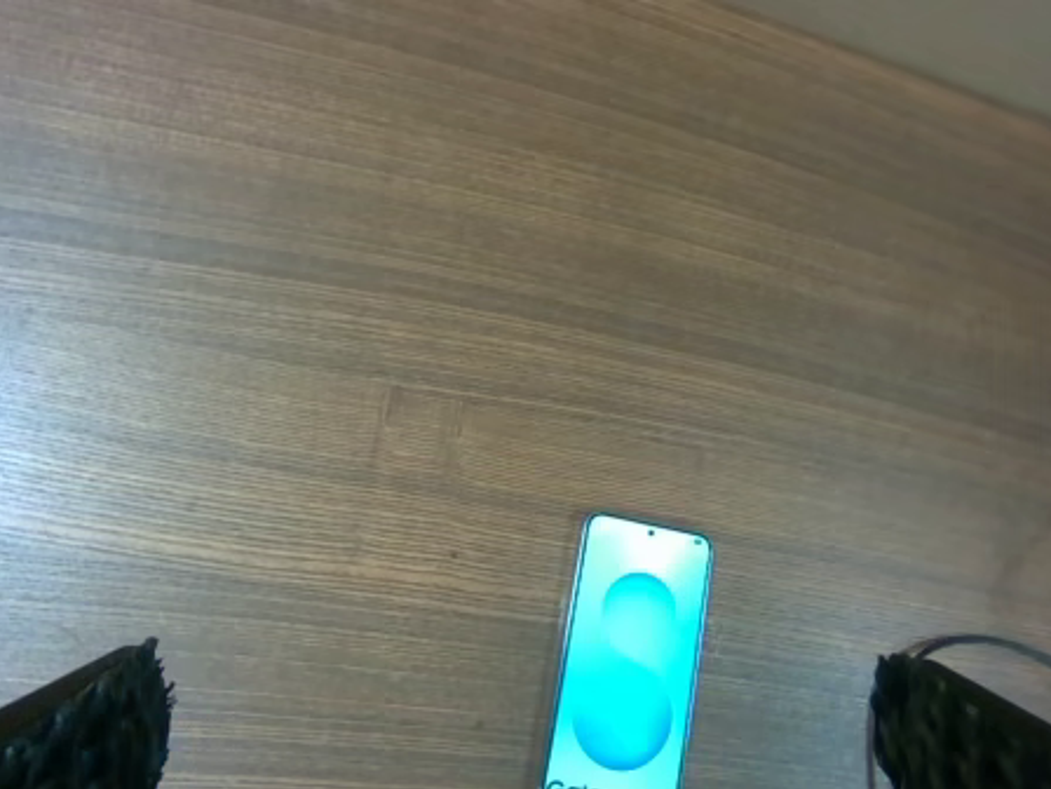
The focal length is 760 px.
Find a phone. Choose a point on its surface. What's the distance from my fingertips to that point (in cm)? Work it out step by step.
Where the fingertips would meet: at (529, 694), depth ≈ 9.5 cm
Phone: at (632, 653), depth ≈ 37.6 cm
Forward = object depth - fingertip depth = 37.6 - 9.5 = 28.1 cm
Right of the fingertips ≈ 4.8 cm
Down from the fingertips ≈ 7.9 cm
Straight-line distance = √(forward² + right² + down²) = √(28.1² + 4.8² + 7.9²) = 29.6 cm
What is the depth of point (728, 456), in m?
0.419
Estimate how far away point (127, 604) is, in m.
0.330
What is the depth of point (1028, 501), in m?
0.467
